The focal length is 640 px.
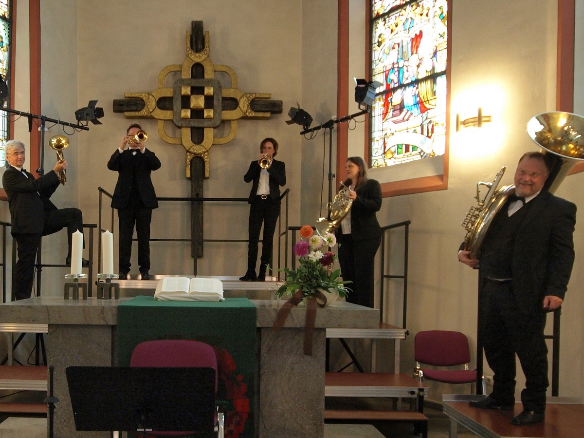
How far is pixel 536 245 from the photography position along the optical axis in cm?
322

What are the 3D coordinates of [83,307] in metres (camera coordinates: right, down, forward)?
(-1.01, 0.43, 3.07)

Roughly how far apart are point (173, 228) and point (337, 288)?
4.98m

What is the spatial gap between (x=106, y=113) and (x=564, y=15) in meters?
5.48

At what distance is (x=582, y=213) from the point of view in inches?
165

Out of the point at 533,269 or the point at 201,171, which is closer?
the point at 533,269

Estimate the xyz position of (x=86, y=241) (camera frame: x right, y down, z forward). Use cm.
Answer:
(-251, 27, 779)

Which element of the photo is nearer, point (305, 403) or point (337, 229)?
point (305, 403)

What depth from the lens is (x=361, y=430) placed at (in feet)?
14.5

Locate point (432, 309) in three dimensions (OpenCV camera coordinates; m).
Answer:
(1.30, 0.83, 5.86)

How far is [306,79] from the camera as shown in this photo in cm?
800

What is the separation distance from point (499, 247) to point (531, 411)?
850 mm

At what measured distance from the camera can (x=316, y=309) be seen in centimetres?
318

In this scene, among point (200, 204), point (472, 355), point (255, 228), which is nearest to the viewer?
point (472, 355)

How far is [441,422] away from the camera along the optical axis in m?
5.16

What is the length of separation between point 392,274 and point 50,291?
13.0 feet

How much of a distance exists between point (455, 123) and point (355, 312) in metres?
3.06

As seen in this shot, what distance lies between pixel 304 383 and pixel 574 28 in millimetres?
3178

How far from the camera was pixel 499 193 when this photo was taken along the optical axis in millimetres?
3480

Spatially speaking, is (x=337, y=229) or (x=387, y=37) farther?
(x=387, y=37)

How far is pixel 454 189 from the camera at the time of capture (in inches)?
221

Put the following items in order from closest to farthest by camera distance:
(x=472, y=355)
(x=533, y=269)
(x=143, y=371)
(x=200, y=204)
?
(x=143, y=371), (x=533, y=269), (x=472, y=355), (x=200, y=204)

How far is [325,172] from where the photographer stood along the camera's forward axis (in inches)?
296
